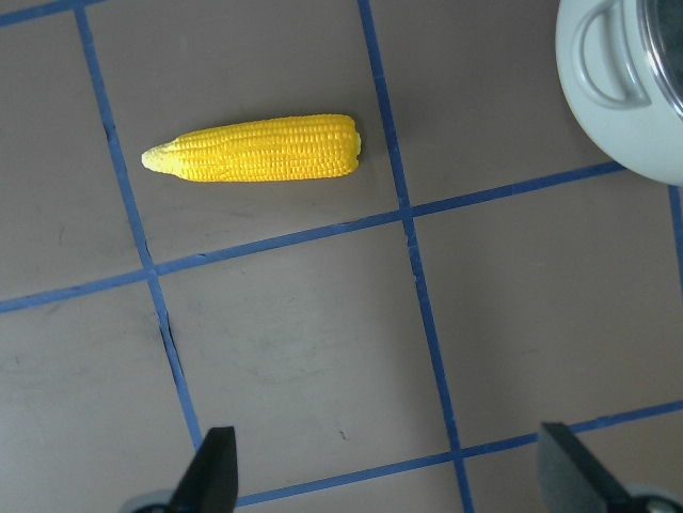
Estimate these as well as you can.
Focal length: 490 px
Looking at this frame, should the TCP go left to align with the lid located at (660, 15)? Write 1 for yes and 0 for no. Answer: 0
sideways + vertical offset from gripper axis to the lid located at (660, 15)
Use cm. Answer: right: 18.1 / up: 19.1
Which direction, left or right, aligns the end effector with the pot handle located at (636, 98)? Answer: right
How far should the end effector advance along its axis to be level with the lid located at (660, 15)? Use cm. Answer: 16.0
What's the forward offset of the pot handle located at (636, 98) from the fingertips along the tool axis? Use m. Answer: 0.171
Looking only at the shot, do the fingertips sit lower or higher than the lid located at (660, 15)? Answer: lower
